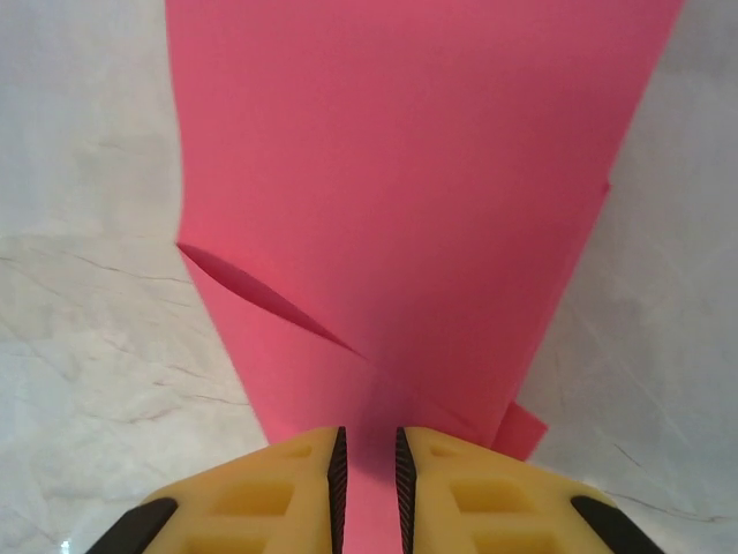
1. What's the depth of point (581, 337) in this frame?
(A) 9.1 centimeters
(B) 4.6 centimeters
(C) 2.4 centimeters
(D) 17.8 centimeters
(A) 9.1 centimeters
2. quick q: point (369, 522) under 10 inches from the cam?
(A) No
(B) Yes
(B) Yes
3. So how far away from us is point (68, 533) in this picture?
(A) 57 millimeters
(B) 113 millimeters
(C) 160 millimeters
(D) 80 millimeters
(C) 160 millimeters
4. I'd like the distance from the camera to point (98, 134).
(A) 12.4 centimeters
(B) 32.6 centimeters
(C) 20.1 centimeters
(A) 12.4 centimeters
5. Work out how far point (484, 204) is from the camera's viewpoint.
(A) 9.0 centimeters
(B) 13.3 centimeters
(A) 9.0 centimeters
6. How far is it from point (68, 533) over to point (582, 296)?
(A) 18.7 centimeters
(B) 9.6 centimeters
(A) 18.7 centimeters
